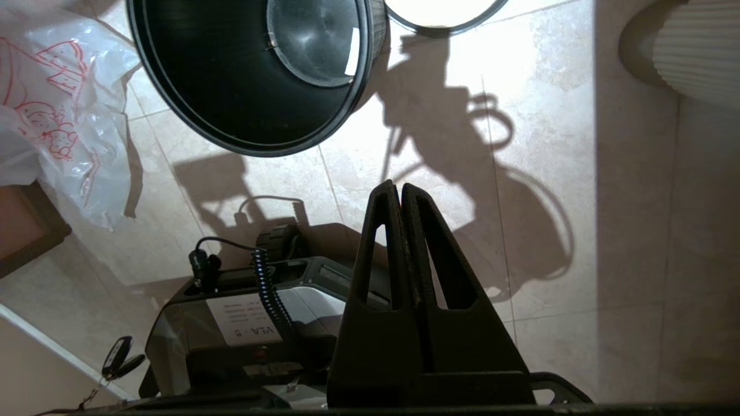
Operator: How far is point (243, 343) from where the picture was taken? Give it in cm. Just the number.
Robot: 57.8
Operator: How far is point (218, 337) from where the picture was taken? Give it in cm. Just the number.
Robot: 57.7
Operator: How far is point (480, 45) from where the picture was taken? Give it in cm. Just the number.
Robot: 59.7
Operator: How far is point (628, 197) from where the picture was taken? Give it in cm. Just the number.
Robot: 68.2
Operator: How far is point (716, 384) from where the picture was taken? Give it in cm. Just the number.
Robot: 85.0
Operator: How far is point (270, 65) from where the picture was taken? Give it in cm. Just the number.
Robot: 61.6
